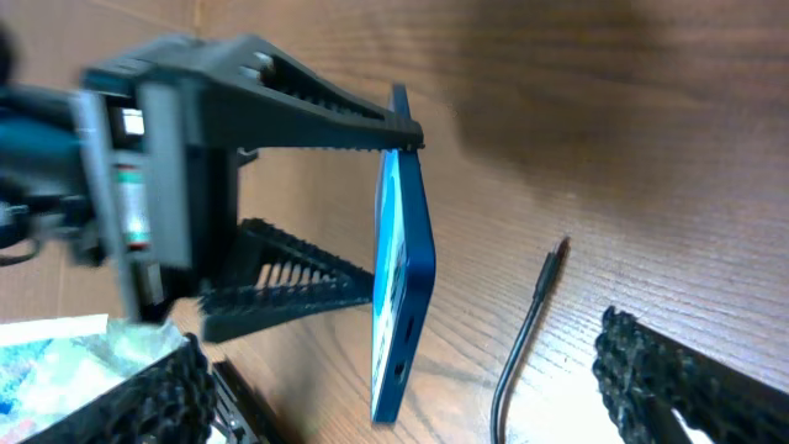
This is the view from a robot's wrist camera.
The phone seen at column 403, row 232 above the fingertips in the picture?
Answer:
yes
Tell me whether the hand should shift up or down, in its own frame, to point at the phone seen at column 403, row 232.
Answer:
up
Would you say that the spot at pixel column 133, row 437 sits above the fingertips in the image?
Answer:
no
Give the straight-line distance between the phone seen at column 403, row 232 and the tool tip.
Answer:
roughly 3.3 cm
